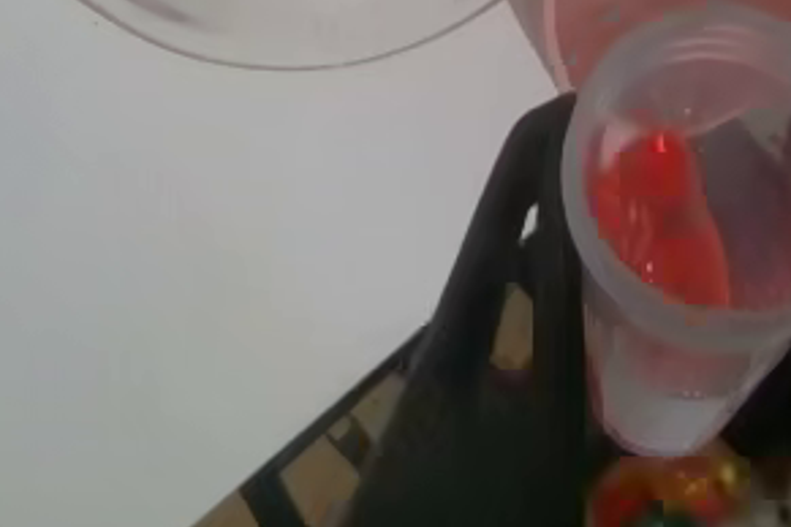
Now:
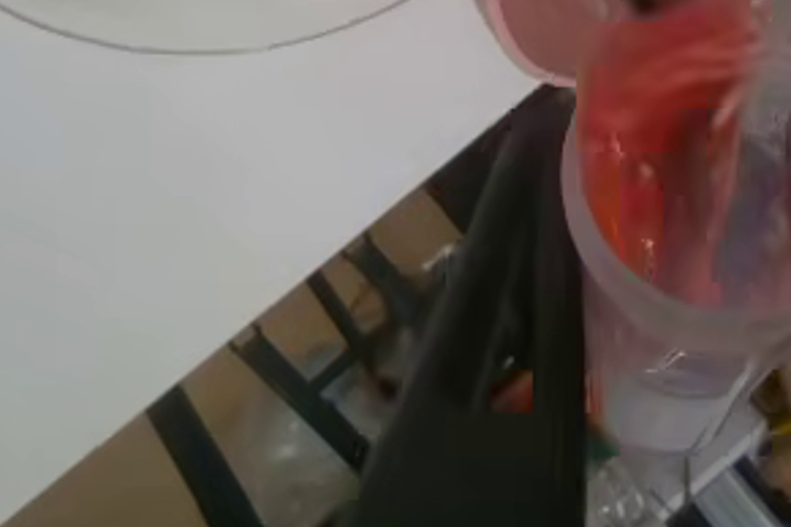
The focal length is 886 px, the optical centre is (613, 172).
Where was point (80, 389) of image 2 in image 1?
[185, 461]
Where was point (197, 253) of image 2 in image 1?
[293, 326]
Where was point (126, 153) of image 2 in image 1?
[228, 224]
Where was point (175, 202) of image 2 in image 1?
[273, 273]
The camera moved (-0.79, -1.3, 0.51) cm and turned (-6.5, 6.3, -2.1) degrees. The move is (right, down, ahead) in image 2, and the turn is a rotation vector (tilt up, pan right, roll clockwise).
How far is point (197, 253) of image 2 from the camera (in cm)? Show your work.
In image 1: (293, 326)
Lens distortion: small
Corrected for the turn = (293, 326) rotated by (6.5, -6.3, 2.1) degrees = (179, 215)
Disparity in y = 215 - 253 = -38 px
Pixels from centre = 215 - 172 = 43 px
Depth = (focal length * move down - pixels from centre * move ahead) / disparity = (886 * (-1.3) - 43 * 0.51) / (-38) = (-1151.8 - 21.93) / (-38) = -1173.73 / (-38) = 30.9 cm
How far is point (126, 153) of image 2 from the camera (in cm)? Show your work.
In image 1: (228, 224)
Lens distortion: small
Corrected for the turn = (228, 224) rotated by (6.5, -6.3, 2.1) degrees = (106, 107)
Disparity in y = 107 - 153 = -46 px
Pixels from centre = 107 - 172 = -65 px
Depth = (focal length * move down - pixels from centre * move ahead) / disparity = (886 * (-1.3) - (-65) * 0.51) / (-46) = (-1151.8 - (-33.15)) / (-46) = -1118.65 / (-46) = 24.3 cm
